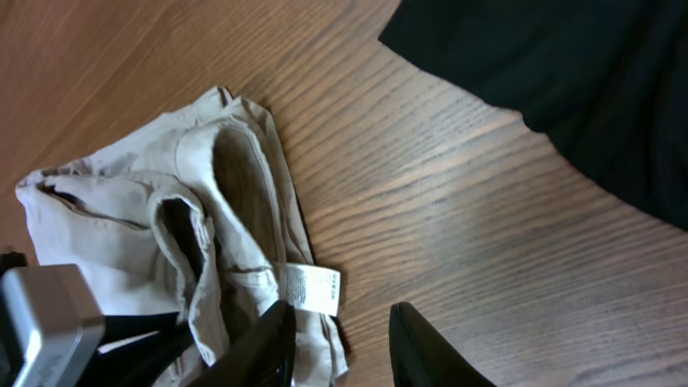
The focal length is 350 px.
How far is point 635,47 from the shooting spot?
0.566 feet

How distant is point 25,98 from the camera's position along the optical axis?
1.351 ft

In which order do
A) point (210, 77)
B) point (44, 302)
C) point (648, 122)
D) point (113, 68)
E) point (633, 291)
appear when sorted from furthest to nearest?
point (113, 68) → point (210, 77) → point (633, 291) → point (648, 122) → point (44, 302)

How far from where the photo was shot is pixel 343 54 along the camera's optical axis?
0.249m

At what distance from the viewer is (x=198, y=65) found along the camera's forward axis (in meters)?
0.302

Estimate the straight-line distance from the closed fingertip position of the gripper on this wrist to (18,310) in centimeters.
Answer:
12.5

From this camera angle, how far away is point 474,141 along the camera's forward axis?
224 mm

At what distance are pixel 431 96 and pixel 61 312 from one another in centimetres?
22.3

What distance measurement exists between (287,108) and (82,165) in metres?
0.266

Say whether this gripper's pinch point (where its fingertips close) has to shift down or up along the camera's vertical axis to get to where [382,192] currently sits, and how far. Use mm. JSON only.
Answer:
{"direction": "up", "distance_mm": 34}

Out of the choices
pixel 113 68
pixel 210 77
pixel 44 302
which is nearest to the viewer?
pixel 44 302

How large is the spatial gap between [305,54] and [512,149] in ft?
0.525

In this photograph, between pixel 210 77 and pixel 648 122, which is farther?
pixel 210 77

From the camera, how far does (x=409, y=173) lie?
0.799 feet

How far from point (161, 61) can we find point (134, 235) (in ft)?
0.542

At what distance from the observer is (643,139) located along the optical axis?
0.176 meters

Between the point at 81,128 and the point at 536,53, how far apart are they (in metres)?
0.436

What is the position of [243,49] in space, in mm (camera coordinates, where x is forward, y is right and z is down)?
(282, -79, -115)

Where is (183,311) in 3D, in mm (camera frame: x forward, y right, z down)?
(248, -113, 85)

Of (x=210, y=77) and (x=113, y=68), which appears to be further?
(x=113, y=68)

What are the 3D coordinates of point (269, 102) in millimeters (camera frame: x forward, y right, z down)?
(280, -57, -72)

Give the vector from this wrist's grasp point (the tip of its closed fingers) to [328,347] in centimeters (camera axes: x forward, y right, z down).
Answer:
(18.3, -1.0, 8.9)

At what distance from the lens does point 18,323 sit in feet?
0.424

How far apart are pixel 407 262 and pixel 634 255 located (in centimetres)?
13.3

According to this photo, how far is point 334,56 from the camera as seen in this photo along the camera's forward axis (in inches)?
9.93

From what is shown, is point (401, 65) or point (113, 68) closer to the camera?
point (401, 65)

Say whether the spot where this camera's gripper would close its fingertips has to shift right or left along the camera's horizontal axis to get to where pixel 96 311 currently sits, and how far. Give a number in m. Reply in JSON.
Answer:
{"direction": "left", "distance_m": 0.104}
